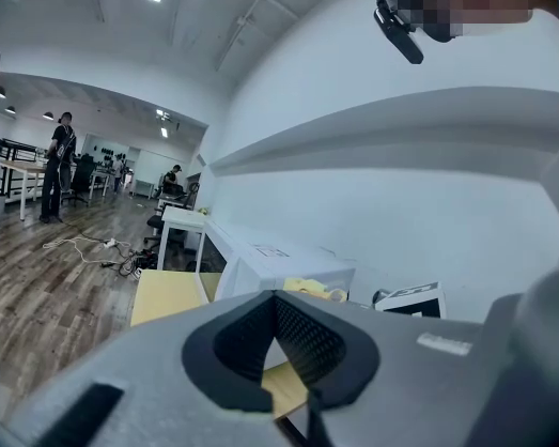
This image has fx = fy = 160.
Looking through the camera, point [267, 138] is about 88 cm away.
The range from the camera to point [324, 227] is 67 cm.
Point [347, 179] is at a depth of 61 cm.
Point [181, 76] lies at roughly 165 cm from the camera.
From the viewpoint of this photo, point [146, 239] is 205 cm away.
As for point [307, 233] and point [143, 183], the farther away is point [143, 183].
